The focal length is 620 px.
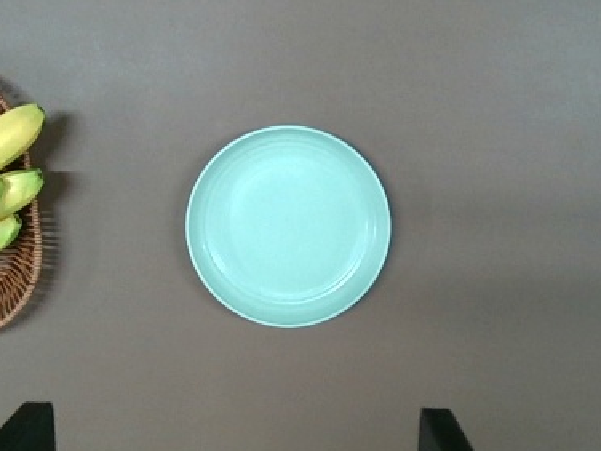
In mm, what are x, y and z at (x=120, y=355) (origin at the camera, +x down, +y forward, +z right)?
(137, 649, -190)

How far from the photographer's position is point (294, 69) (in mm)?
602

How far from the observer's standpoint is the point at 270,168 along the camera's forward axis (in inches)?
24.09

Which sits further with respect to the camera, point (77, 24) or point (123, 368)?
point (123, 368)

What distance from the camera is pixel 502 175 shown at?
62.1 centimetres

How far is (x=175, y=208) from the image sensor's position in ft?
2.045

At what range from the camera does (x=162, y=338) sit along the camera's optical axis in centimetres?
64.6

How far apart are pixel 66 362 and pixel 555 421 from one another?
1.708ft

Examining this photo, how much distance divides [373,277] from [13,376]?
15.59 inches

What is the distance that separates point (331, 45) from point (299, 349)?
309 mm

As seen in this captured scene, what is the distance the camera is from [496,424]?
2.183 ft

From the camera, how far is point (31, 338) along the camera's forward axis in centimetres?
64.5

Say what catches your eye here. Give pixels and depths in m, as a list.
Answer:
- plate (290,227): 0.622 m

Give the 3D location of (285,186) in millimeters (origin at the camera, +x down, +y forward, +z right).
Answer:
(-39, 615, -16)

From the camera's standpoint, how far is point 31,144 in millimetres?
563

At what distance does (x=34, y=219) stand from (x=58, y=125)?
98mm

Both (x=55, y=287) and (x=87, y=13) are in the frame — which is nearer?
(x=87, y=13)
